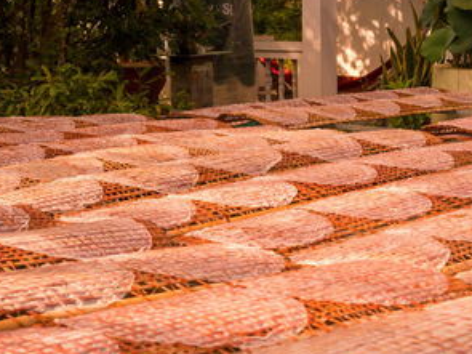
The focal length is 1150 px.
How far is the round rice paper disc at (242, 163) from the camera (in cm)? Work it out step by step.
Edges: (191, 162), (282, 155)
Real size ≈ 22.1 cm
Size in the image = √((282 - 191)² + (162 - 155)²) = 91 px
Depth = focal length × real size / size in the image = 1150 × 22.1 / 91 = 279.3 cm
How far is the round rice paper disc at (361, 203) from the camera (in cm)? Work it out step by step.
Edges: (305, 206), (432, 206)
Real size ≈ 24.9 cm
Size in the image = 432 - 305 = 127 px
Depth = focal length × real size / size in the image = 1150 × 24.9 / 127 = 225.5 cm
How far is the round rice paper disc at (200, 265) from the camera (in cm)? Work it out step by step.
Edges: (117, 260), (286, 260)
Real size ≈ 26.2 cm
Size in the image = 286 - 117 = 169 px
Depth = focal length × real size / size in the image = 1150 × 26.2 / 169 = 178.3 cm
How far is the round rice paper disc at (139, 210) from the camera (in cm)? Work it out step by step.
Edges: (60, 217), (194, 216)
Real size ≈ 25.4 cm
Size in the image = √((194 - 60)² + (217 - 216)²) = 134 px
Depth = focal length × real size / size in the image = 1150 × 25.4 / 134 = 218.0 cm
